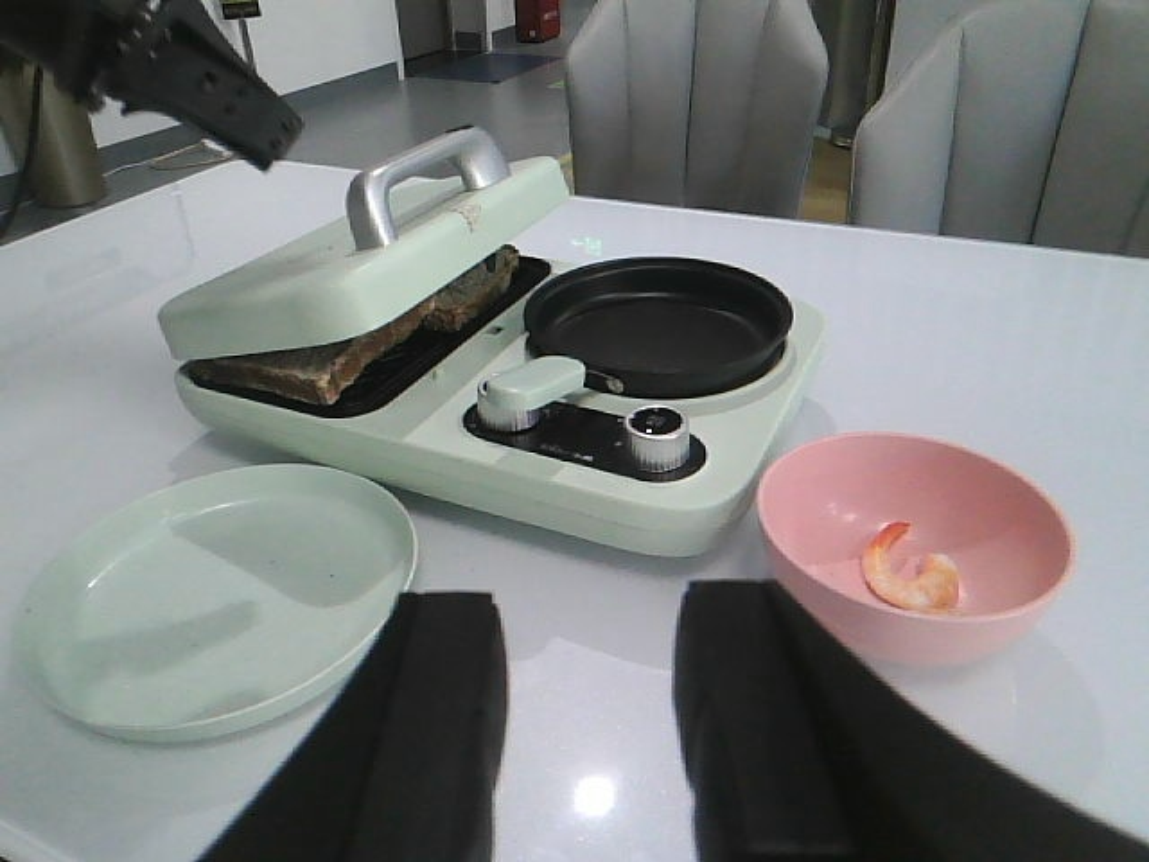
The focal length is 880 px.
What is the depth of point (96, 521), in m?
0.509
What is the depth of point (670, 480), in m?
0.421
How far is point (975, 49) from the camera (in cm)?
117.2
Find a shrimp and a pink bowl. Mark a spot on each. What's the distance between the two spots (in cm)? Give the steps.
Shrimp: at (930, 591), depth ≈ 41.7 cm
Pink bowl: at (828, 494), depth ≈ 45.1 cm
Difference in the image plane ≈ 5.6 cm
Depth difference = 45.1 - 41.7 = 3.4 cm
Straight-line distance = √(difference in the image plane² + depth difference²) = √(5.6² + 3.4²) = 6.6 cm
